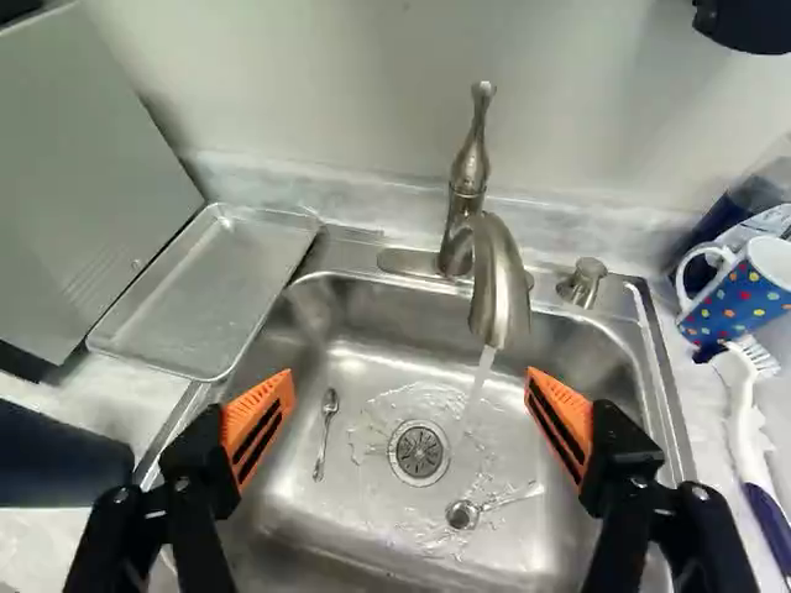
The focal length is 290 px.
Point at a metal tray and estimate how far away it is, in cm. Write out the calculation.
Position in the image: (203, 292)
Edges: (150, 365), (264, 209)
Apparent size = sqrt((264 - 150)^2 + (365 - 209)^2) = 193 px
Actual size: about 31.6 cm
Depth = focal length * actual size / apparent size = 290 * 31.6 / 193 = 47.5 cm
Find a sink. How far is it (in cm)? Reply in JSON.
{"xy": [324, 526], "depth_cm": 47.6}
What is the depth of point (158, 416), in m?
0.366
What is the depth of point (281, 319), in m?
0.462
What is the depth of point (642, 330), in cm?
42.8
